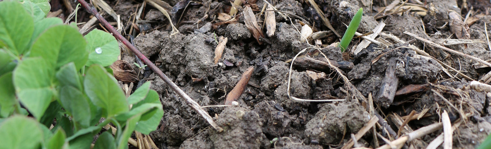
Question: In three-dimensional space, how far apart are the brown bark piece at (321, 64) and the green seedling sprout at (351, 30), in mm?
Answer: 27

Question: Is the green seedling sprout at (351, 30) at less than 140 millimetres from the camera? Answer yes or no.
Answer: No.

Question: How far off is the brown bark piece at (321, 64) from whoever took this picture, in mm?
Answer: 223

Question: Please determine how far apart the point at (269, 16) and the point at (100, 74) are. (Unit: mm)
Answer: 138

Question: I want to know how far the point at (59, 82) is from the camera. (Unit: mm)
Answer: 146

